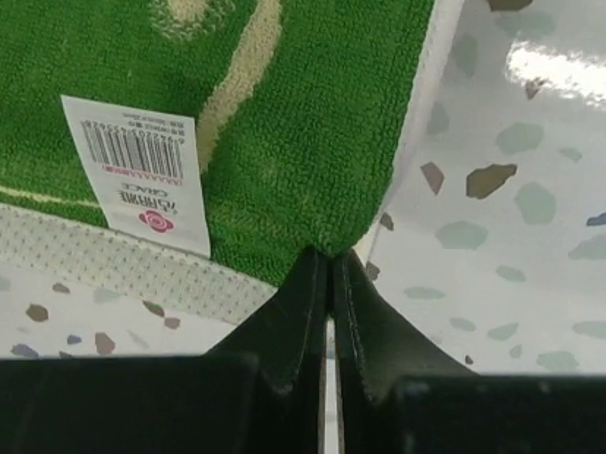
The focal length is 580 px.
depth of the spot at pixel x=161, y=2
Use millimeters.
144 mm.
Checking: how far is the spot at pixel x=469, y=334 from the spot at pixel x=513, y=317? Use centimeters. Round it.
2 cm.
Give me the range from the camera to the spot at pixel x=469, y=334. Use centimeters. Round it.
25 cm.
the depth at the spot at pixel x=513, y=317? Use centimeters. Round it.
24 cm.
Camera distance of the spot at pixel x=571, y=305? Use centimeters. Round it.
23 cm.
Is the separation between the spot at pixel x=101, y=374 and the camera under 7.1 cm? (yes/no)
Yes.
